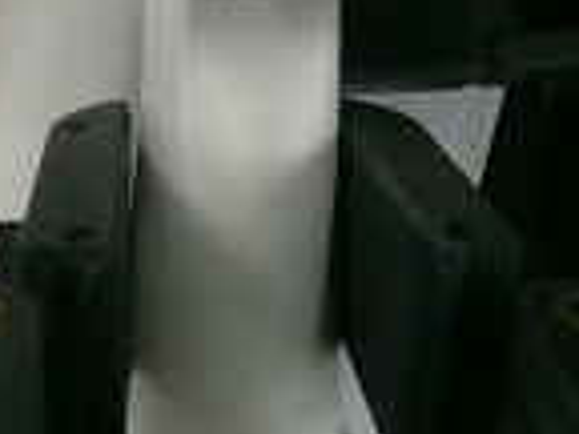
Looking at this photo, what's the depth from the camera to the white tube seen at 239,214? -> It's about 7.9 centimetres away.
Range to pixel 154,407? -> Close to 8.3 centimetres.
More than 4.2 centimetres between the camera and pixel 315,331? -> Yes.
